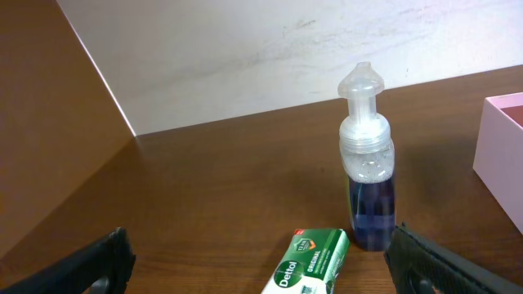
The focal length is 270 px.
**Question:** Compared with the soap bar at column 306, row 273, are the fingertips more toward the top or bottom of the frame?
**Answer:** Top.

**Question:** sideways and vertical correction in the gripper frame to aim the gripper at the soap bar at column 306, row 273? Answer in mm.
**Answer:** Right: 37 mm, down: 118 mm.

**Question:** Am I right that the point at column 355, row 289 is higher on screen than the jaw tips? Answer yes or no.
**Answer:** No.

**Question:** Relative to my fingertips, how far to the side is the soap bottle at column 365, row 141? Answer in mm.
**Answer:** Right: 85 mm.

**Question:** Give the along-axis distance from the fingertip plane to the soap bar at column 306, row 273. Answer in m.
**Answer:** Approximately 0.080 m.

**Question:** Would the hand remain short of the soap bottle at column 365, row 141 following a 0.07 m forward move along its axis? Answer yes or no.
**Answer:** Yes.

